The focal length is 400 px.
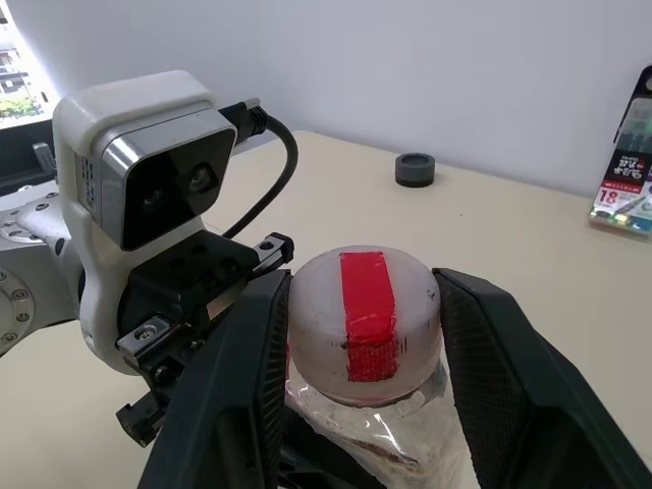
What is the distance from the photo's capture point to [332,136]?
80.7cm

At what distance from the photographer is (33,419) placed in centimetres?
34.7

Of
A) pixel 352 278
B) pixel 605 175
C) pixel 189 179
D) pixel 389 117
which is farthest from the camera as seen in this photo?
pixel 389 117

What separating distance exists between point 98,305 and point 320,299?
0.343ft

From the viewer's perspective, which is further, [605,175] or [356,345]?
[605,175]

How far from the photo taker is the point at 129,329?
156mm

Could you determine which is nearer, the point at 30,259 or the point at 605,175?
the point at 30,259

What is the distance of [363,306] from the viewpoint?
0.283 ft

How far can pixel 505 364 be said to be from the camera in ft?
0.21

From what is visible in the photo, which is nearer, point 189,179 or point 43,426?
point 189,179

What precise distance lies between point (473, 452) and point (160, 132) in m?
0.11

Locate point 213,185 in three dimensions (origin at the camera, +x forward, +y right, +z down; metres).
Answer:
(0.142, -0.038, -0.021)

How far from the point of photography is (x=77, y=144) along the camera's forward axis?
107 mm

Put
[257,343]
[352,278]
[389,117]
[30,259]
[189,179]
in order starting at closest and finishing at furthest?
[257,343]
[352,278]
[189,179]
[30,259]
[389,117]

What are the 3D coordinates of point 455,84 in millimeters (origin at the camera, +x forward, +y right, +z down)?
(610, 207, -248)

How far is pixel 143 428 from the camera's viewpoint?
5.75 inches

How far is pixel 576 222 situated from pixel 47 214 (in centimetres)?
56.5

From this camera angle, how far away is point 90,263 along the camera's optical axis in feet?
0.47

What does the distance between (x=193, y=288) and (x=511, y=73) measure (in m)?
0.58

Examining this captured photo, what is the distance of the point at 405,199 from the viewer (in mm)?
598

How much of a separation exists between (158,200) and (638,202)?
539 mm

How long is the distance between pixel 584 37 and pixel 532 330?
57.3 cm

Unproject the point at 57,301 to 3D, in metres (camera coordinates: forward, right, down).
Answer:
(0.196, -0.130, 0.028)
